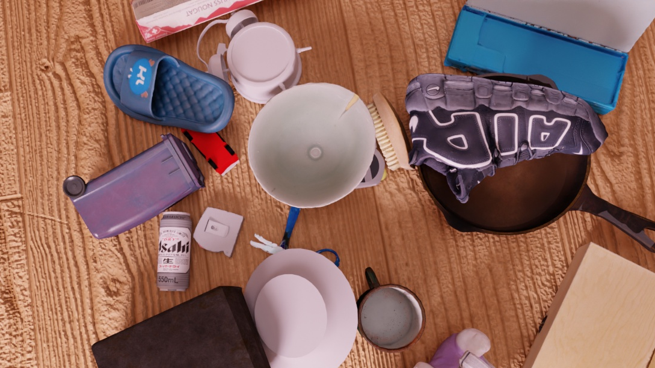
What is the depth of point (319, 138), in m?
0.726
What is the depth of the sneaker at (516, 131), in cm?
69.7
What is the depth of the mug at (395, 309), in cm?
72.7
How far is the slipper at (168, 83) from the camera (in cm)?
76.6
